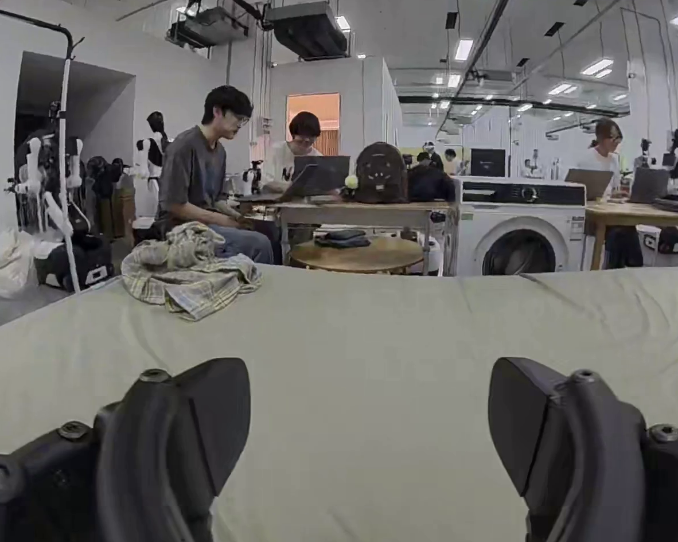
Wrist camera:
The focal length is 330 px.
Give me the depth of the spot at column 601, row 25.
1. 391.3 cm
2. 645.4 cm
1

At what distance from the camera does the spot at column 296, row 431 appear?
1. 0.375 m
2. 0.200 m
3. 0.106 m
1

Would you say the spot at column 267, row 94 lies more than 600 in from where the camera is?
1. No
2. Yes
1

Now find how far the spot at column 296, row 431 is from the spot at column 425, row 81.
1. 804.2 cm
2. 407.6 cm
1

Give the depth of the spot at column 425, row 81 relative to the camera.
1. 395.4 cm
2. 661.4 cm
2

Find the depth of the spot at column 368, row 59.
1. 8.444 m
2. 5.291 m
2

